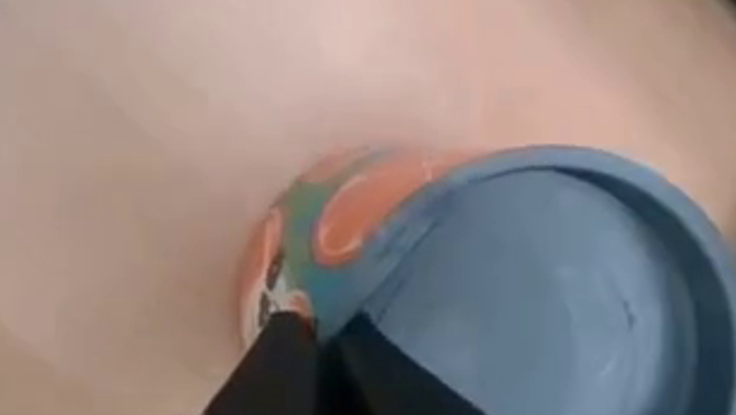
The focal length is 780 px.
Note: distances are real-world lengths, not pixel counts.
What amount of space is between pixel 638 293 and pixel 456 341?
0.03 meters

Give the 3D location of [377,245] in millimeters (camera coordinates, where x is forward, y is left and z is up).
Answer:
(107, -1, -5)

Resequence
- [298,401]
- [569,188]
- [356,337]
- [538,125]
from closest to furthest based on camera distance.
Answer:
[298,401]
[356,337]
[569,188]
[538,125]

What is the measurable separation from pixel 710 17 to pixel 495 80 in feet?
0.16

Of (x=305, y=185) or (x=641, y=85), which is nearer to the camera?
(x=305, y=185)

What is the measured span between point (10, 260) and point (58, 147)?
0.072 ft

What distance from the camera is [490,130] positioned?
0.520ft

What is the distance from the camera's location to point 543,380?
0.402 ft

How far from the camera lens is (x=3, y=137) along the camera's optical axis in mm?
129

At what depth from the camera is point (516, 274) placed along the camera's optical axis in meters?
0.12

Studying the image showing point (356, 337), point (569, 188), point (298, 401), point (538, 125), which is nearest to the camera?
point (298, 401)

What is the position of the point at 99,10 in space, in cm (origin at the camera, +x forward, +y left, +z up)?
(13.2, 4.7, 3.5)

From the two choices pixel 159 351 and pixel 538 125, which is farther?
pixel 538 125

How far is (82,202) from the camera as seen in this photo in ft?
0.44

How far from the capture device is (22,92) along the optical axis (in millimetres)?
129

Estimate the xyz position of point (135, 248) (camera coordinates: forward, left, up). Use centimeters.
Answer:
(13.8, 4.2, -0.7)

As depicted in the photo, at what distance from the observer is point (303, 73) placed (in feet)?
0.48

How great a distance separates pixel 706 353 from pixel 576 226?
29 millimetres

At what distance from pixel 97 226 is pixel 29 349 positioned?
25 mm

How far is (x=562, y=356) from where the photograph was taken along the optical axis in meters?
0.12

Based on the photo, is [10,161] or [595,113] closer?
[10,161]

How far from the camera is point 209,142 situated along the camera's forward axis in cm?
14.1
